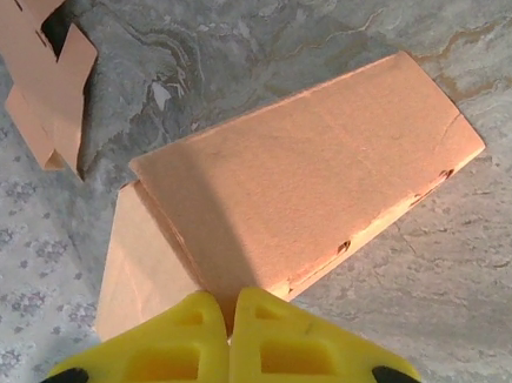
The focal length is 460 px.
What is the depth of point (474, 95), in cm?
13.7
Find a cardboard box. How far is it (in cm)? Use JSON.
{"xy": [261, 201], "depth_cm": 11.0}
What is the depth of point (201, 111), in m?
0.265
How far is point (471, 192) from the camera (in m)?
0.150
